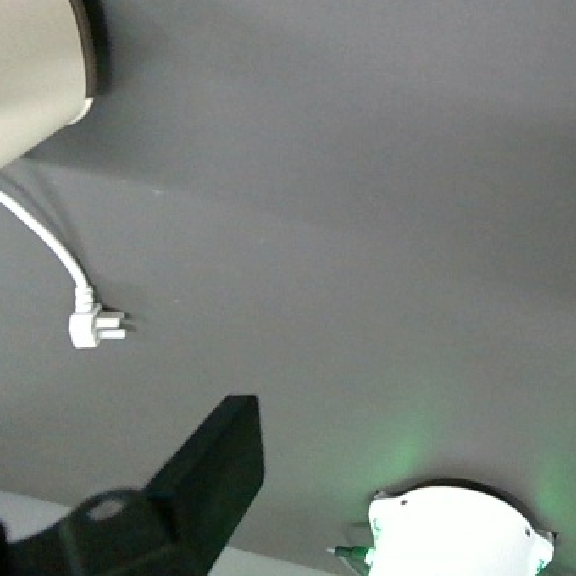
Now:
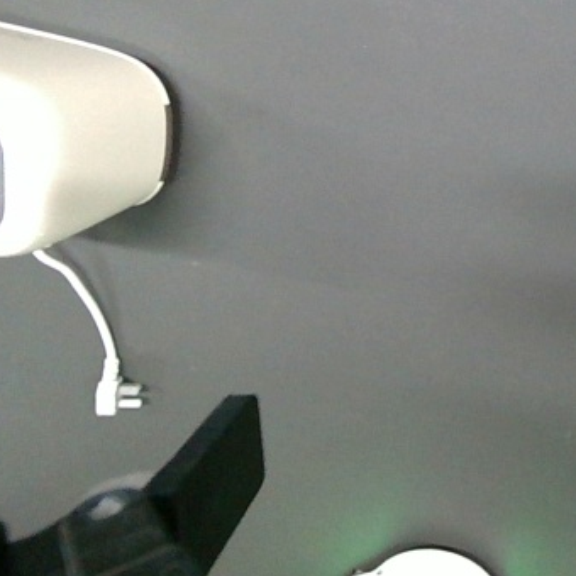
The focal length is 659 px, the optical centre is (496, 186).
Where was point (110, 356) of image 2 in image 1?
[81, 285]
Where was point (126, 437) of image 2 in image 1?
[117, 359]
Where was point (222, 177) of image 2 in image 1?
[172, 89]
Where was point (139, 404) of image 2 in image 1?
[123, 334]
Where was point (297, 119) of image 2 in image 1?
[261, 15]
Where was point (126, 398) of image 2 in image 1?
[106, 330]
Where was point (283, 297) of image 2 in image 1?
[271, 234]
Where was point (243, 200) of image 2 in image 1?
[204, 120]
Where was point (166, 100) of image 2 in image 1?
out of view
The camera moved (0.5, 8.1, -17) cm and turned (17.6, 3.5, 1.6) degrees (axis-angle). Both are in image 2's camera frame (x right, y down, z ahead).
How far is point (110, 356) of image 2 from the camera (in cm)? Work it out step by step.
Same point in image 1: (81, 285)
Lens distortion: small
With the camera's turn undone = (81, 285) rotated by (-17.6, -3.5, -1.6) degrees = (-21, 534)
Disparity in y = 534 - 356 = 178 px
Pixels from centre = 534 - 186 = 348 px
Depth = (focal length · move down - pixels from centre · move ahead) / disparity = (659 · 8.1 - 348 · (-17)) / 178 = (5337.9 - (-5916)) / 178 = 11253.9 / 178 = 63.2 cm
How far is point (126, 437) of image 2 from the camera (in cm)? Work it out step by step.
Same point in image 1: (117, 359)
Lens distortion: small
With the camera's turn undone = (117, 359) rotated by (-17.6, -3.5, -1.6) degrees = (7, 631)
Disparity in y = 631 - 437 = 194 px
Pixels from centre = 631 - 186 = 445 px
Depth = (focal length · move down - pixels from centre · move ahead) / disparity = (659 · 8.1 - 445 · (-17)) / 194 = (5337.9 - (-7565)) / 194 = 12902.9 / 194 = 66.5 cm
